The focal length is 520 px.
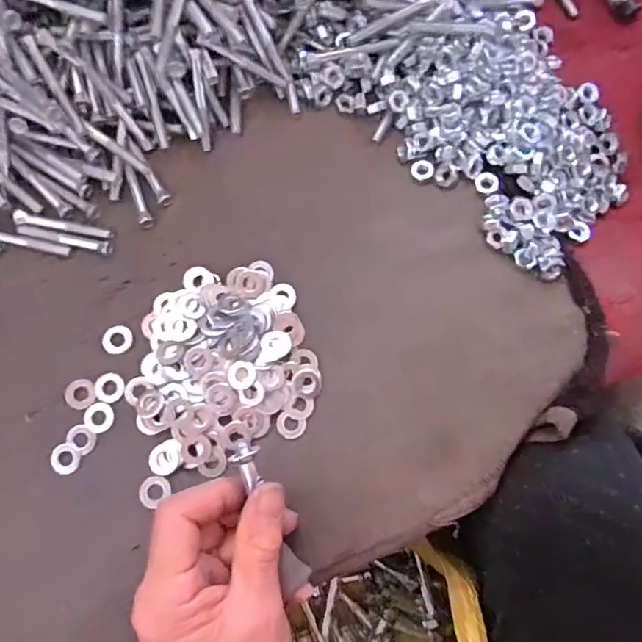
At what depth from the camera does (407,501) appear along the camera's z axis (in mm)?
285

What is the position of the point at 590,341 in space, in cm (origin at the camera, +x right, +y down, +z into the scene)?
(15.0, 1.2, 29.3)

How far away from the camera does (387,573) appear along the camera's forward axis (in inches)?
15.54

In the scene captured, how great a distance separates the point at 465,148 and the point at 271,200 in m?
0.12

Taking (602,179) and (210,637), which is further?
(602,179)

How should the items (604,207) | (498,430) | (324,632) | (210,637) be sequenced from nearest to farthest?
(210,637) < (498,430) < (604,207) < (324,632)

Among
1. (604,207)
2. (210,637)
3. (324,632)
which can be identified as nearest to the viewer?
(210,637)

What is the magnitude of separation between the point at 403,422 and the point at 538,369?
79 millimetres

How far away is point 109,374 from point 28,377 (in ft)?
0.15

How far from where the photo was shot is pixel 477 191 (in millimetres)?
317

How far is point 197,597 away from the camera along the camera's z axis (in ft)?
0.75

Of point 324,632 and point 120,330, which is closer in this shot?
point 120,330

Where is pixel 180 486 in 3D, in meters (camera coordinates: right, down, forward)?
(-0.077, 0.091, 0.286)

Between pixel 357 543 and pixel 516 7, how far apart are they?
0.36 m

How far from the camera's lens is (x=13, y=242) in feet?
1.03

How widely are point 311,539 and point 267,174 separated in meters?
0.22

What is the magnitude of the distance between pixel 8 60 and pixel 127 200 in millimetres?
95

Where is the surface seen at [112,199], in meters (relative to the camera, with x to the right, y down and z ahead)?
(-0.128, -0.075, 0.323)

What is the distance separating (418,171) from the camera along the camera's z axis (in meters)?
0.32

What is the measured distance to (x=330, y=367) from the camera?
0.30 m

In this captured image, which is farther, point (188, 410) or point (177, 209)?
point (177, 209)

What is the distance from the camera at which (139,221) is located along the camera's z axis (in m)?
0.32

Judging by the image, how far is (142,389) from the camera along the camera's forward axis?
0.972 feet
